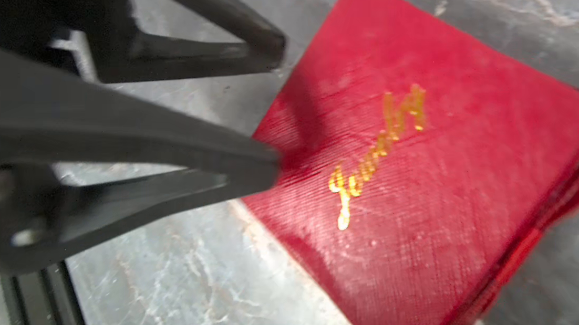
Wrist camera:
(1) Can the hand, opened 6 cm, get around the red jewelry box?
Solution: nope
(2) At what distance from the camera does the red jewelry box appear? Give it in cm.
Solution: about 9.7 cm
